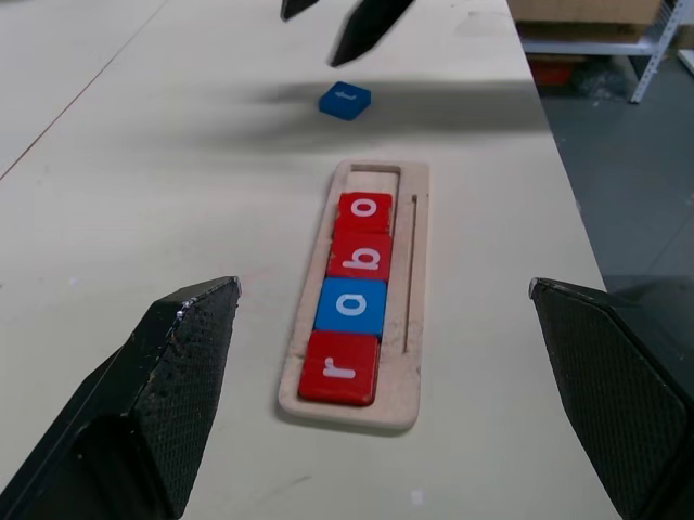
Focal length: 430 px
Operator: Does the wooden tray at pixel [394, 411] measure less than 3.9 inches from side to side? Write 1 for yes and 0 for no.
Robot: 1
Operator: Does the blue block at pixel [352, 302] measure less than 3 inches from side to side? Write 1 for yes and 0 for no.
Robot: 1
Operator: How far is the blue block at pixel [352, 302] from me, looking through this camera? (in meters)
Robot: Approximately 0.203 meters
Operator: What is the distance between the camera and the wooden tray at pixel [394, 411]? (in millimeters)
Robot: Approximately 175 millimeters
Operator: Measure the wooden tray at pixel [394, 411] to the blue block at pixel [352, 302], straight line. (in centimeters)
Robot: Approximately 5.3 centimeters
